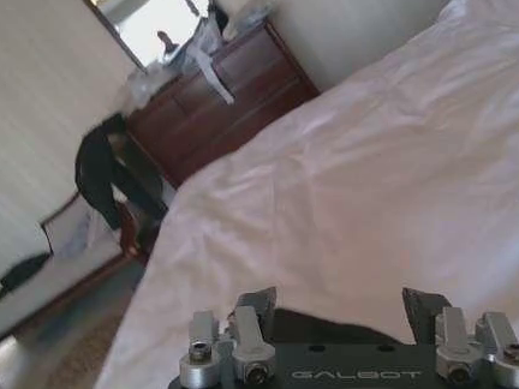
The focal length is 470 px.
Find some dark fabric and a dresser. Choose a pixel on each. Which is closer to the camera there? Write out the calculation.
Dark fabric: at (23, 270), depth ≈ 358.1 cm
Dresser: at (188, 126), depth ≈ 300.7 cm
Depths: 300.7 < 358.1
Answer: dresser
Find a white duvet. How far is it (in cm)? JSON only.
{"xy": [511, 167], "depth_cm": 60.7}
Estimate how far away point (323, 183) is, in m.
0.961
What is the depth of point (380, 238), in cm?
66.8
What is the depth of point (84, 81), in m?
3.278
